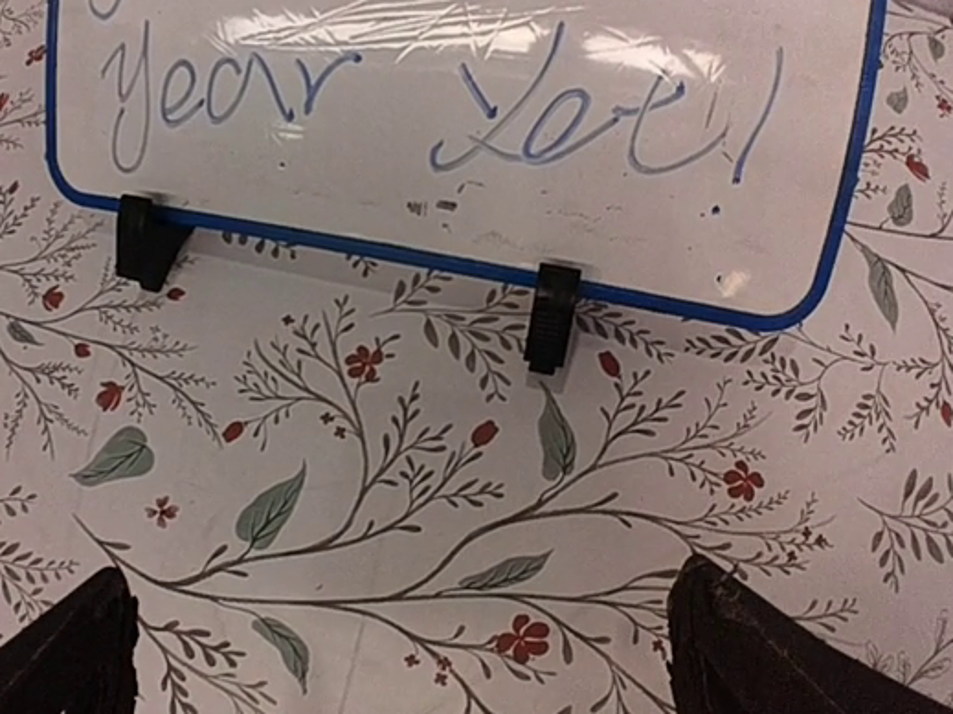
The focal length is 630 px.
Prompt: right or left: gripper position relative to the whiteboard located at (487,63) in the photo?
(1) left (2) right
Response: (1) left

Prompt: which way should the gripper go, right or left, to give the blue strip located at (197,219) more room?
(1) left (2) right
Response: (2) right

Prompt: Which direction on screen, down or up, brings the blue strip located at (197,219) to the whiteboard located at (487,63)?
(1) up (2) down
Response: (1) up

